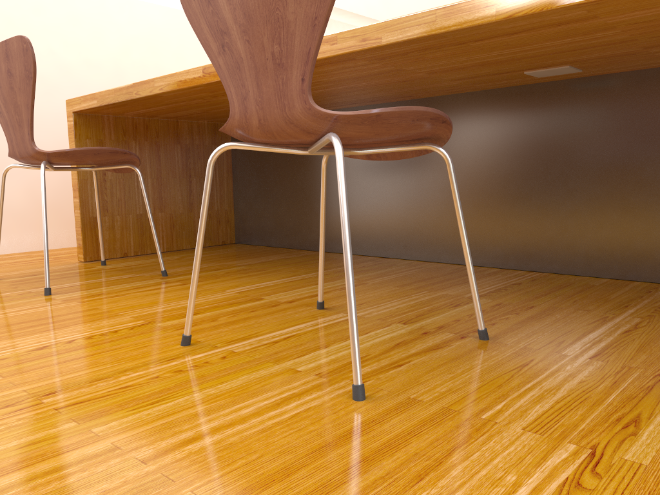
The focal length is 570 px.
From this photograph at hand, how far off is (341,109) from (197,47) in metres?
1.37

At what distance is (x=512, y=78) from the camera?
1.58 m

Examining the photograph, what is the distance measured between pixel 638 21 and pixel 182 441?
1010 millimetres

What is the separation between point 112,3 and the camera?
278cm

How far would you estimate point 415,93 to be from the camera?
1815mm

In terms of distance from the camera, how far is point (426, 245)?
1.99 metres

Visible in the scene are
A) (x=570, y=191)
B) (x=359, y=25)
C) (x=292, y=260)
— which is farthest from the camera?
(x=359, y=25)

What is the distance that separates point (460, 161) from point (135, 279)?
3.61ft

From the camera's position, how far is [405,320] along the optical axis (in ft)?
3.91

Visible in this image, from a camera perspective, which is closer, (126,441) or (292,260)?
(126,441)

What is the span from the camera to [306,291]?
1.51m

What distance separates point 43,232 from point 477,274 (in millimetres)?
1237

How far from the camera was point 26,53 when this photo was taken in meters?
1.50

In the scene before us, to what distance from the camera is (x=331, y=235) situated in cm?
228

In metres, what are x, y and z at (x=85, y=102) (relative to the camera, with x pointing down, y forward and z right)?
(-0.51, 2.02, -0.86)

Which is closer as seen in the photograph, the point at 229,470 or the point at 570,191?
the point at 229,470

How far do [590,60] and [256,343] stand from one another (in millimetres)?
1020

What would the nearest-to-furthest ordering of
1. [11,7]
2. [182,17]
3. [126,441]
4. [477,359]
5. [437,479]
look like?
1. [437,479]
2. [126,441]
3. [477,359]
4. [11,7]
5. [182,17]

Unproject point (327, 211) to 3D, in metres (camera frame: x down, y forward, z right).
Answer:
(-0.15, 2.28, -0.01)

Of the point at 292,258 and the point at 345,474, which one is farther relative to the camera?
the point at 292,258

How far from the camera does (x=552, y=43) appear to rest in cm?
116

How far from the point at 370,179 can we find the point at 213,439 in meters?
1.56

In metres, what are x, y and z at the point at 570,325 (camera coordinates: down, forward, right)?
(0.15, 1.12, 0.47)
